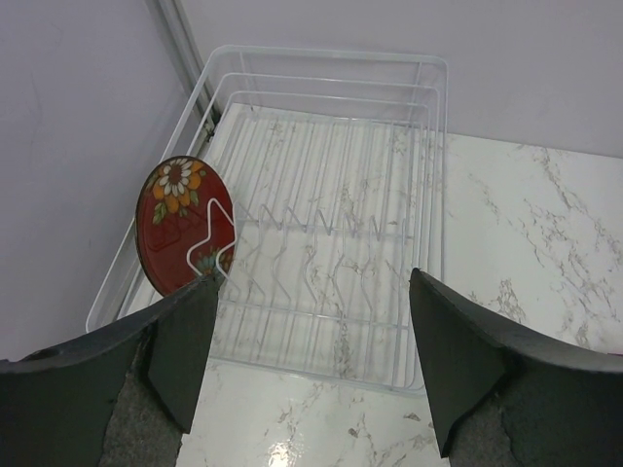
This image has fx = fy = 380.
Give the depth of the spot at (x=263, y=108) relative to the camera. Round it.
61 cm

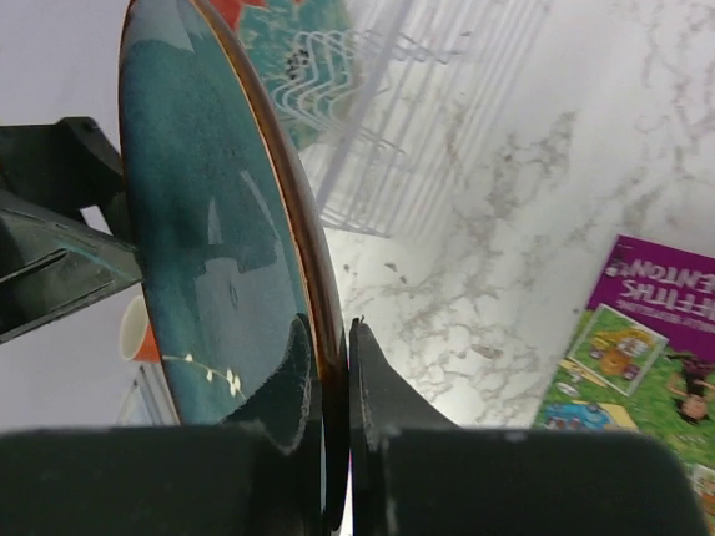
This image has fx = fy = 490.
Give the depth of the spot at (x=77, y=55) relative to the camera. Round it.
58 cm

